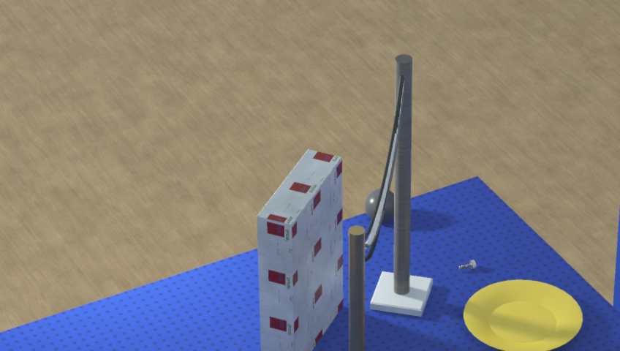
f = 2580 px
Prompt: What's the distance from my viewpoint to the plate at x=523, y=316? (in meters)
Response: 4.05

Prompt: How far is the plate at x=523, y=316 to the box at x=301, y=255? (in meters)
Response: 0.41

Prompt: Need to know the nearer one: the box at x=301, y=255 or the point at x=512, y=5.
Response: box at x=301, y=255

Prompt: What's the depth to the point at x=253, y=243? (in meters)
Response: 5.77

Prompt: delta depth the point at x=346, y=166 vs the point at x=314, y=298? (in meters)
Response: 2.06

Prompt: The point at x=320, y=185 is how far from the point at x=579, y=318? (in meters)
Response: 0.48

Prompt: nearer the camera? the point at x=579, y=318 or the point at x=378, y=168
Response: point at x=579, y=318

Prompt: What depth would a depth sensor at the camera report for the point at x=320, y=185? (in meters)
Response: 3.86

